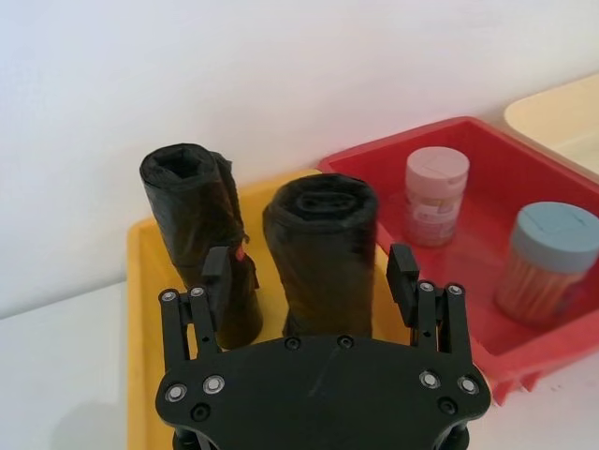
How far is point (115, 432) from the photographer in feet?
0.821

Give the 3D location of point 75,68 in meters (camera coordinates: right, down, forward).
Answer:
(-0.163, -0.109, 0.264)

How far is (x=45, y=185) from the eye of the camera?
0.974ft

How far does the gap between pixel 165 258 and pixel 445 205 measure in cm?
25.1

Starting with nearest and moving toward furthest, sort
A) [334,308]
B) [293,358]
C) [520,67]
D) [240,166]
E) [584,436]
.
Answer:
[293,358] < [334,308] < [584,436] < [240,166] < [520,67]

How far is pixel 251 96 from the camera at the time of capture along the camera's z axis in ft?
1.052

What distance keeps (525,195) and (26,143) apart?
42.0cm

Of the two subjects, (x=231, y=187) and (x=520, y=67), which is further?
(x=520, y=67)

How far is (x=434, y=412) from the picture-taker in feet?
0.314

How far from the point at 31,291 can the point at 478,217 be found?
0.437 meters

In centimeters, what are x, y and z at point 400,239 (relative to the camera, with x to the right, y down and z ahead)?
(9.7, 2.0, 35.9)

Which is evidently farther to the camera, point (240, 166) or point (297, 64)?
point (240, 166)

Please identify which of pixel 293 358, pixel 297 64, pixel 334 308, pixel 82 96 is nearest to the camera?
pixel 293 358

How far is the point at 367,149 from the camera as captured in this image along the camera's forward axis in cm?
37.3

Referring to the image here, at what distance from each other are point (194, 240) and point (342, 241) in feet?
0.333

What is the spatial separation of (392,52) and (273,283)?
23.9 cm

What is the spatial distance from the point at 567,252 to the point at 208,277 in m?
0.212

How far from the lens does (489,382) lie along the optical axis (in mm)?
187

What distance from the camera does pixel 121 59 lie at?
10.66 inches

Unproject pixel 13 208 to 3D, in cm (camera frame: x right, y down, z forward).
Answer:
(-23.4, -0.9, 29.7)

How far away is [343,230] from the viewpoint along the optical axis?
0.486 ft

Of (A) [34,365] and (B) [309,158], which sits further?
(B) [309,158]

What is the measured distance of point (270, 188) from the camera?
353mm
